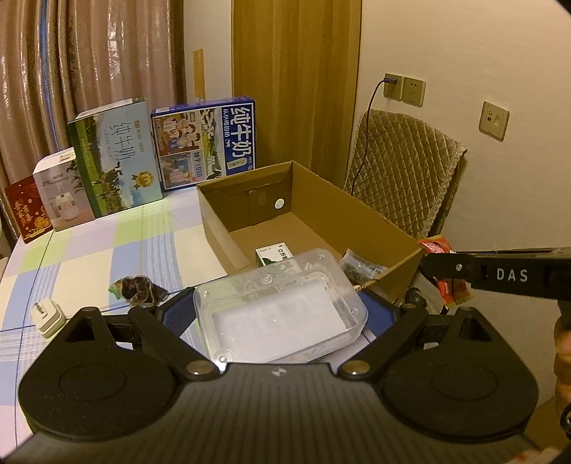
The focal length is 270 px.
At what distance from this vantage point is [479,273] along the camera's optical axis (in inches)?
4.87

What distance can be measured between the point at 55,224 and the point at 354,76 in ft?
3.710

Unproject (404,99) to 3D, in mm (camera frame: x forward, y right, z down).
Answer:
(766, 430, -435)

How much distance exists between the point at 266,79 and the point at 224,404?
866 mm

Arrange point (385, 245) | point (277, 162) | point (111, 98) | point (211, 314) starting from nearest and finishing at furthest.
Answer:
point (211, 314)
point (385, 245)
point (277, 162)
point (111, 98)

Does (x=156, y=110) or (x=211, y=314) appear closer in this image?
(x=211, y=314)

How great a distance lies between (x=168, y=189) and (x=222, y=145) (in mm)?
200

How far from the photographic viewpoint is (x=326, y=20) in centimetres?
71.3

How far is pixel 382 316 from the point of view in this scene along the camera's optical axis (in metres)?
0.112

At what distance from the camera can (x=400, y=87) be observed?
2.495 feet

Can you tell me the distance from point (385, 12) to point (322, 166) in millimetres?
683

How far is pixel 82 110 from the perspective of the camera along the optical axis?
3.552 feet

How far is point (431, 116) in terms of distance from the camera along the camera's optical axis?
2.297 feet

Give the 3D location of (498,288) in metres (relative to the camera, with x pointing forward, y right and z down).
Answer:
(0.111, 0.126, 0.036)

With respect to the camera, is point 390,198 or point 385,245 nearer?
point 385,245

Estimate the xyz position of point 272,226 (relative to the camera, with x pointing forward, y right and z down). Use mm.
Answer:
(590, -15, 1)

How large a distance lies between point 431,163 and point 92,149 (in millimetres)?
926

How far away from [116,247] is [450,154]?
2.945ft

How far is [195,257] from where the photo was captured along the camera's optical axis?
50.9 centimetres

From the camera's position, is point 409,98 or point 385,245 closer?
point 385,245

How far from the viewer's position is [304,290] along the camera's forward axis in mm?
141

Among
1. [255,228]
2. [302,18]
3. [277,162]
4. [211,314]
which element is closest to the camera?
[211,314]

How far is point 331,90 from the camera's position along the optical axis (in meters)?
0.892
